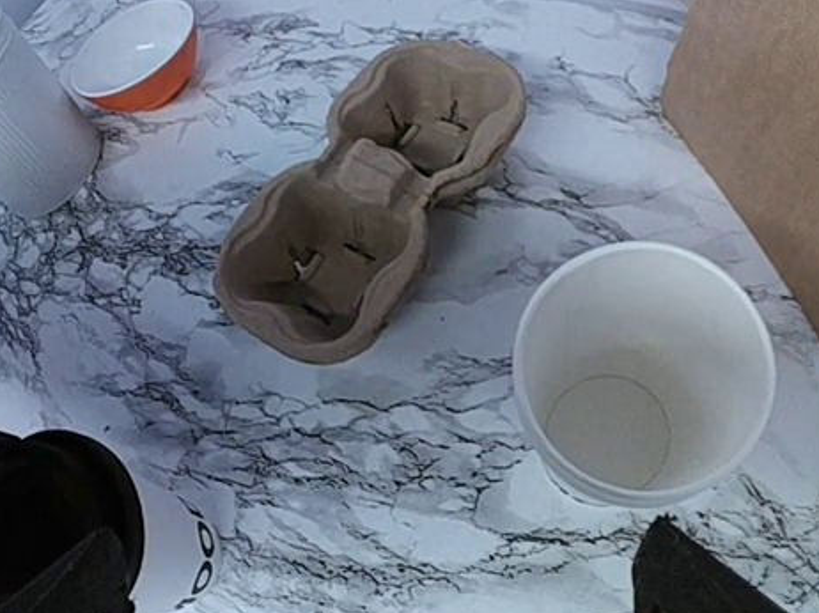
The remaining forward travel before the fingers are even with the pulp carrier is 9.6 inches.
